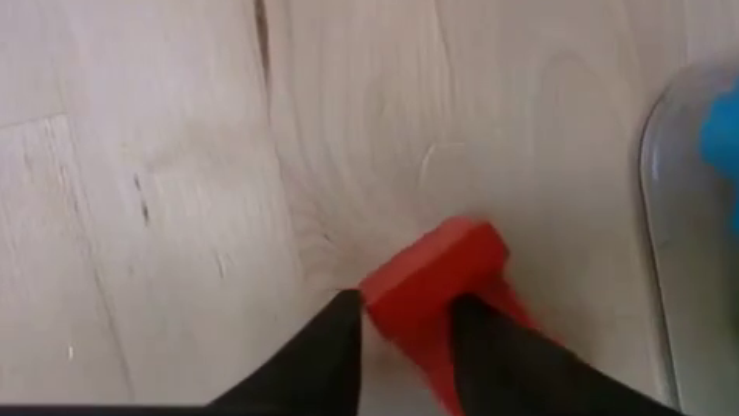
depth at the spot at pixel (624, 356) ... 13.0 centimeters
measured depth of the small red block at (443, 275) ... 10.4 centimeters
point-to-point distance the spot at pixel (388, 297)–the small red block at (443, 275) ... 1.2 centimeters
